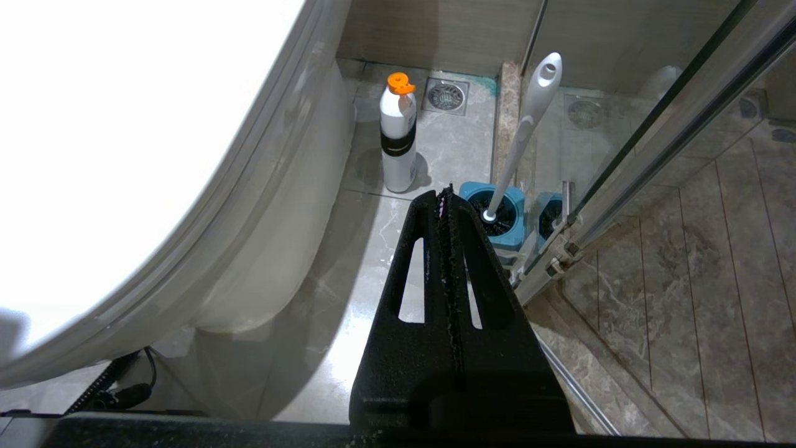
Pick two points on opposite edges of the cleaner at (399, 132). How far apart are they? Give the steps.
True span ≈ 5.9 cm
Endpoints: (380, 132), (416, 132)
Span in the image = 416 - 380 = 36 px
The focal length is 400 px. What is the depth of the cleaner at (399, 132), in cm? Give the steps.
Distance from the camera = focal length × true span / span in the image = 400 × 5.9 / 36 = 65.6 cm
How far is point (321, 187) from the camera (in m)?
0.72
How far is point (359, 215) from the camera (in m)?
0.78
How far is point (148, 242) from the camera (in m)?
0.29
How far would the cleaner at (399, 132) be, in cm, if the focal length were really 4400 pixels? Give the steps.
Distance from the camera = focal length × true span / span in the image = 4400 × 5.9 / 36 = 721.1 cm
